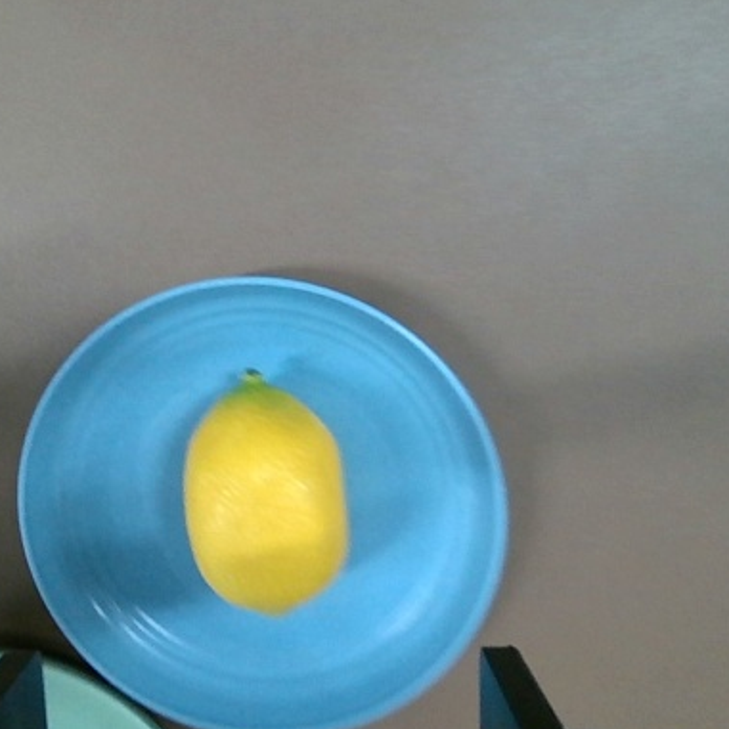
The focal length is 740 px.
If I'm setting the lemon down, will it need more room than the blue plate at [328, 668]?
No

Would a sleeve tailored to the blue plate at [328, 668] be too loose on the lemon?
Yes

